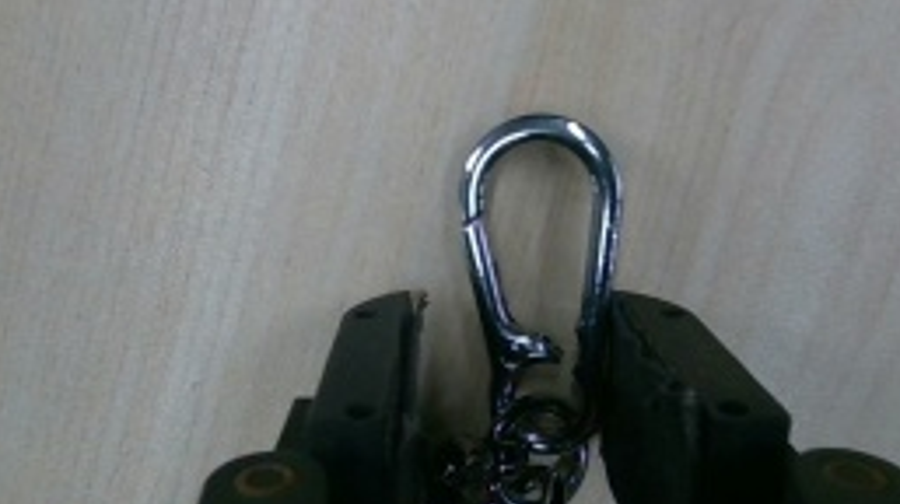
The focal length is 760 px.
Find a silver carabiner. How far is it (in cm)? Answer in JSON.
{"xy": [548, 421], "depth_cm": 9.2}
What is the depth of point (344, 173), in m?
0.11
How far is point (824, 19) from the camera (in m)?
0.11
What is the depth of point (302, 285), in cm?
11.0
